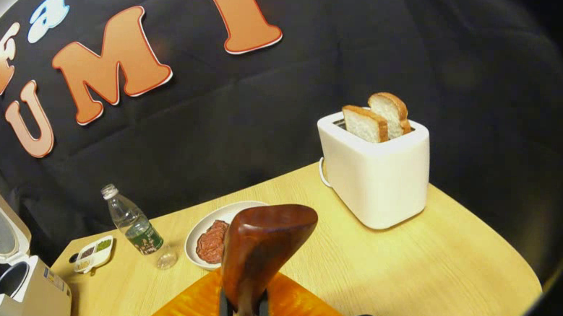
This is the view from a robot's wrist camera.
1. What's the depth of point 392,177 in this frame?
Point 392,177 has a depth from the camera of 294 mm.
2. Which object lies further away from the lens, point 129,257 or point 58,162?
Seen from the camera, of point 129,257 and point 58,162 the further one is point 58,162.
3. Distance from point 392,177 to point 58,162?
The straight-line distance between point 58,162 and point 392,177 is 1018 mm.
